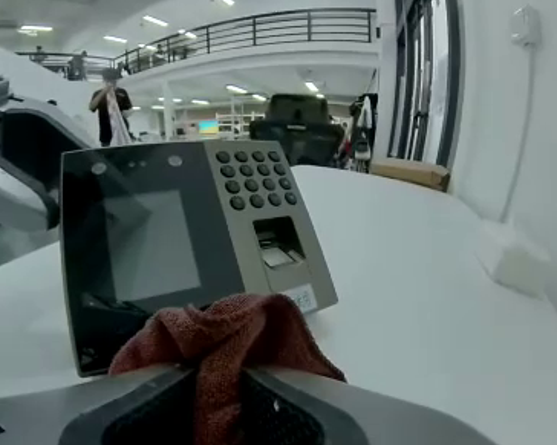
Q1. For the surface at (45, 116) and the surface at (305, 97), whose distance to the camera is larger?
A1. The surface at (305, 97)

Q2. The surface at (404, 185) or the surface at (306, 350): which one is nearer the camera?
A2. The surface at (306, 350)

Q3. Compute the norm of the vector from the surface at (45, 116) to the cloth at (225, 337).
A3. 20.0 cm

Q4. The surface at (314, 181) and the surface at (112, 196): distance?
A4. 61.2 cm

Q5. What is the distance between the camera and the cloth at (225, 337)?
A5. 9.0 cm

